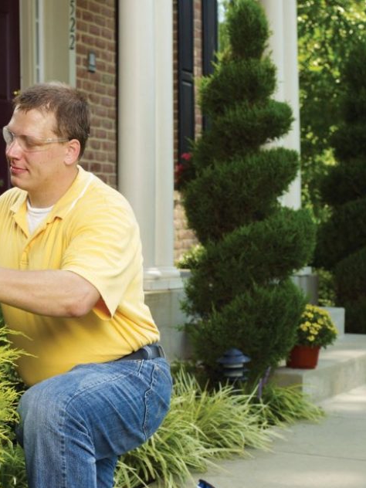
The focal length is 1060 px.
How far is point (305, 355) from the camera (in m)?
8.258
